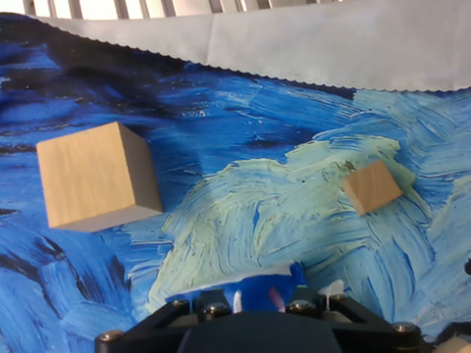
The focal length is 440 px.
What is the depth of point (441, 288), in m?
0.317
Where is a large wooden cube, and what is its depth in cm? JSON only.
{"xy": [100, 187], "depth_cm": 29.0}
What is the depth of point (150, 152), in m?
0.350
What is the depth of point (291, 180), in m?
0.339
